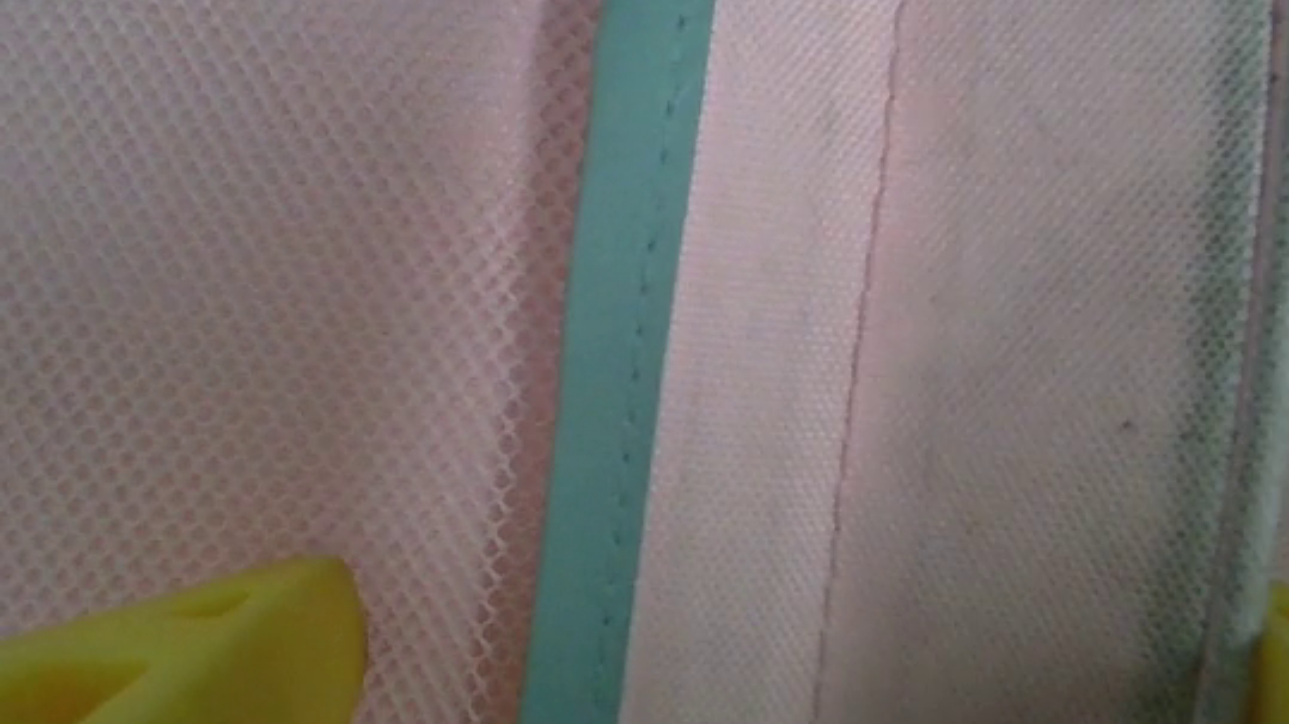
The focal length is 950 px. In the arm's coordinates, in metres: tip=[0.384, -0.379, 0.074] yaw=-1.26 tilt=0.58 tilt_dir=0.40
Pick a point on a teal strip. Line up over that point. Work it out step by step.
Teal strip: at (560, 682)
Spot straight below the gripper: (757, 613)
Offset right in the image ≈ -0.019 m
Offset up in the image ≈ -0.007 m
Image right, in the arm's axes = (cos(yaw), sin(yaw)) = (cos(-1.26), sin(-1.26)) = (0.306, -0.952)
Image up, in the arm's axes = (-sin(yaw), cos(yaw)) = (0.952, 0.306)
Move = offset right × image right + offset up × image up = -0.019 × (0.306, -0.952) + (-0.007) × (0.952, 0.306) = (-0.012, 0.016) m
Goal = tip + move = (0.384, -0.379) + (-0.012, 0.016) = (0.372, -0.363) m
Distance to move = √((-0.012)² + 0.016²) = 0.02000 m
Already lined up (within 0.02 m)? 0.02000 ≥ 0.02, so no
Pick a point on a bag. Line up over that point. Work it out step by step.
Bag: at (804, 197)
Spot straight below the gripper: (757, 613)
Offset right in the image ≈ 0.005 m
Offset up in the image ≈ 0.041 m
Image right, in the arm's axes = (cos(yaw), sin(yaw)) = (cos(-1.26), sin(-1.26)) = (0.306, -0.952)
Image up, in the arm's axes = (-sin(yaw), cos(yaw)) = (0.952, 0.306)
Move = offset right × image right + offset up × image up = 0.005 × (0.306, -0.952) + 0.041 × (0.952, 0.306) = (0.041, 0.008) m
Goal = tip + move = (0.384, -0.379) + (0.041, 0.008) = (0.425, -0.371) m
Distance to move = √(0.041² + 0.008²) = 0.042 m
Already lined up (within 0.02 m)? 0.042 ≥ 0.02, so no
